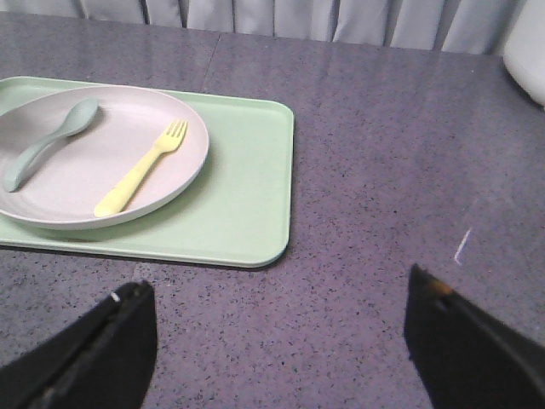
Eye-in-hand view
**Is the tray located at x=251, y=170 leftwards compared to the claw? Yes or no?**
yes

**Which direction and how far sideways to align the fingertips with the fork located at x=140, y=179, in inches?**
left: 5.3 inches

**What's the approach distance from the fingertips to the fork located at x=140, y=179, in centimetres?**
29.9 centimetres

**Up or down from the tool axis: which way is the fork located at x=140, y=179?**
down

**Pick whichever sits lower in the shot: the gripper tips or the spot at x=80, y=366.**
the spot at x=80, y=366

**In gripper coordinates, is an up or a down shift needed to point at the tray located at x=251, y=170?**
down

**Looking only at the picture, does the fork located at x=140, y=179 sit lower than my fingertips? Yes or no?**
no

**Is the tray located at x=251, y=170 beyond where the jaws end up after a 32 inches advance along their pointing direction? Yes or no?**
no

